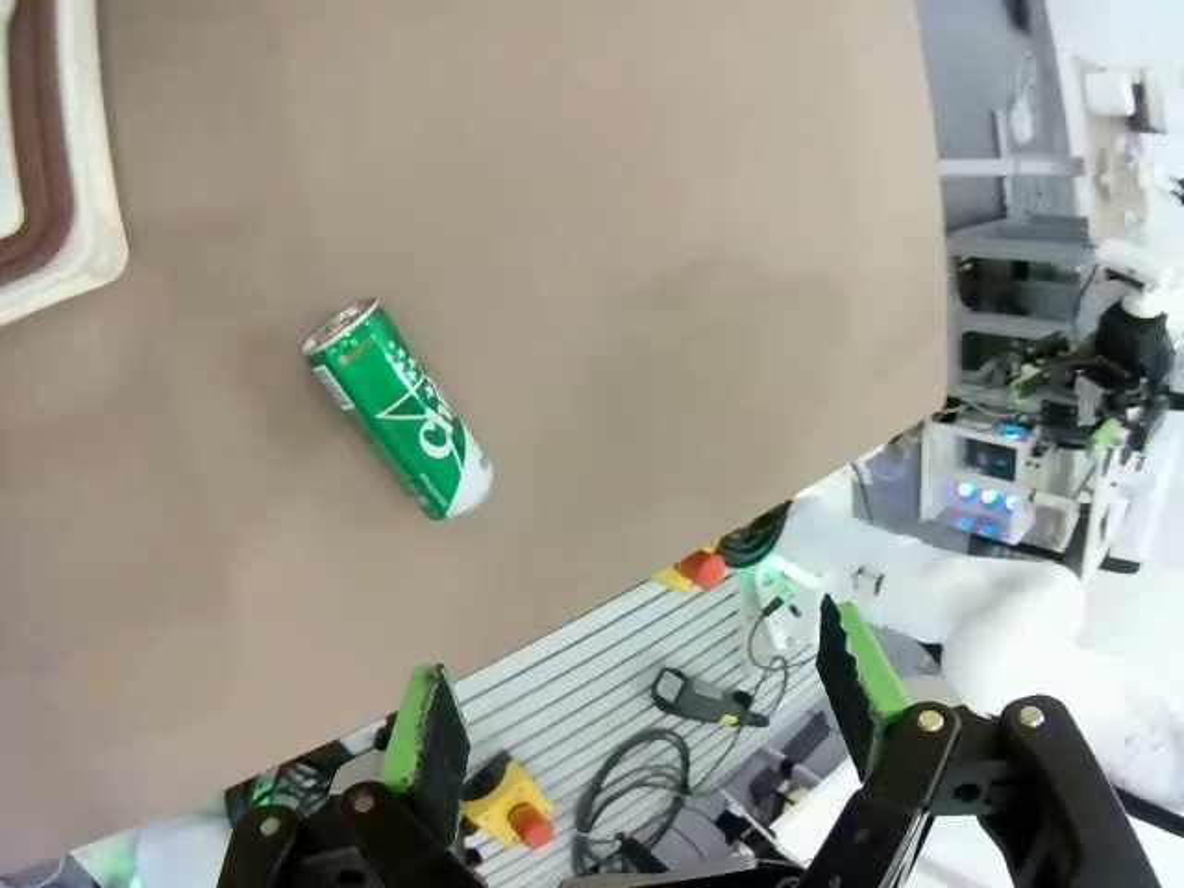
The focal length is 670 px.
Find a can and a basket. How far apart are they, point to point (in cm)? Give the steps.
Can: pixel (398, 409), depth: about 35.1 cm
Basket: pixel (84, 222), depth: about 25.7 cm
Difference across the image: about 18.9 cm
Depth difference = 35.1 - 25.7 = 9.4 cm
Distance = sqrt(difference across the image^2 + depth difference^2) = sqrt(18.9^2 + 9.4^2) = 21.1 cm
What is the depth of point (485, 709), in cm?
65.1
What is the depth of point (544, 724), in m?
0.703
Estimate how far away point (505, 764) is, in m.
0.673
